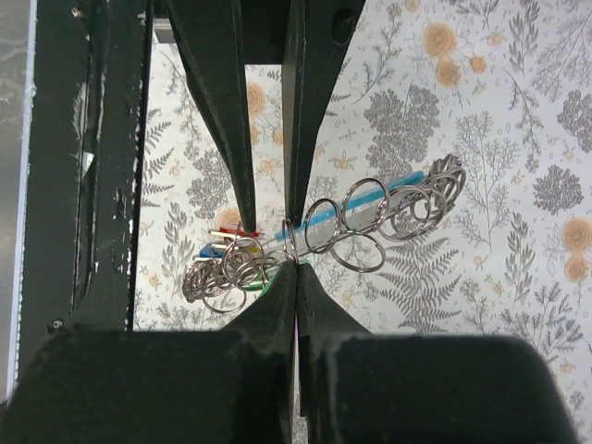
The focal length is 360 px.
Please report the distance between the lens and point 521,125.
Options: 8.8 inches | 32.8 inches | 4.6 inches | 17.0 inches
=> 17.0 inches
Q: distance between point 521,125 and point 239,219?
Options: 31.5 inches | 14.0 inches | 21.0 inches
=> 14.0 inches
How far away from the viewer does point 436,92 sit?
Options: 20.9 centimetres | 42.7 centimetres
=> 42.7 centimetres
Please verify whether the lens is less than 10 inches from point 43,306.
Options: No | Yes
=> No
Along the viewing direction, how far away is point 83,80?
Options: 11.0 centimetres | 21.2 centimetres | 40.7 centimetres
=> 40.7 centimetres
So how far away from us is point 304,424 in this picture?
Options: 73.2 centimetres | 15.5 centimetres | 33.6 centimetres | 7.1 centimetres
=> 7.1 centimetres
